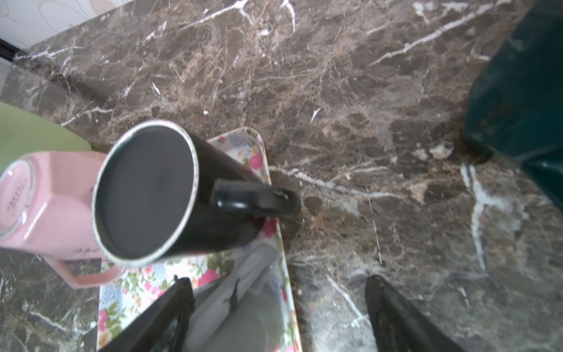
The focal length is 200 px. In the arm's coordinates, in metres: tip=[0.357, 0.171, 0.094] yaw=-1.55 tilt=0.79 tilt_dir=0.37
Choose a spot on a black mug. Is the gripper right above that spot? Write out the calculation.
Black mug: pixel (179, 201)
Where the gripper would land: (310, 261)
Error right in the picture ~ -0.049 m
Error up in the picture ~ 0.038 m
Picture right, in the arm's axes = (cos(yaw), sin(yaw)) = (cos(-1.55), sin(-1.55)) = (0.021, -1.000)
Picture up, in the arm's axes = (-sin(yaw), cos(yaw)) = (1.000, 0.021)
Move = error right * picture right + error up * picture up = -0.049 * (0.021, -1.000) + 0.038 * (1.000, 0.021) = (0.037, 0.050) m
Target = tip + move = (0.357, 0.171) + (0.037, 0.050) = (0.394, 0.221) m
Length of the move = sqrt(0.037**2 + 0.050**2) = 0.062 m
Lined up (within 0.02 m)? 0.062 >= 0.02, so no
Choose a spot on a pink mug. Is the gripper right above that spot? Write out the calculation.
Pink mug: pixel (47, 182)
Where the gripper would land: (310, 261)
Error right in the picture ~ -0.137 m
Error up in the picture ~ 0.051 m
Picture right, in the arm's axes = (cos(yaw), sin(yaw)) = (cos(-1.55), sin(-1.55)) = (0.021, -1.000)
Picture up, in the arm's axes = (-sin(yaw), cos(yaw)) = (1.000, 0.021)
Move = error right * picture right + error up * picture up = -0.137 * (0.021, -1.000) + 0.051 * (1.000, 0.021) = (0.048, 0.138) m
Target = tip + move = (0.357, 0.171) + (0.048, 0.138) = (0.405, 0.309) m
Length of the move = sqrt(0.048**2 + 0.138**2) = 0.146 m
Lined up (within 0.02 m)? 0.146 >= 0.02, so no
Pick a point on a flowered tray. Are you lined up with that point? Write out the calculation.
Flowered tray: pixel (127, 296)
Where the gripper would land: (310, 261)
Error right in the picture ~ -0.204 m
Error up in the picture ~ -0.041 m
Picture right, in the arm's axes = (cos(yaw), sin(yaw)) = (cos(-1.55), sin(-1.55)) = (0.021, -1.000)
Picture up, in the arm's axes = (-sin(yaw), cos(yaw)) = (1.000, 0.021)
Move = error right * picture right + error up * picture up = -0.204 * (0.021, -1.000) + (-0.041) * (1.000, 0.021) = (-0.045, 0.203) m
Target = tip + move = (0.357, 0.171) + (-0.045, 0.203) = (0.312, 0.374) m
Length of the move = sqrt((-0.045)**2 + 0.203**2) = 0.208 m
Lined up (within 0.02 m)? 0.208 >= 0.02, so no
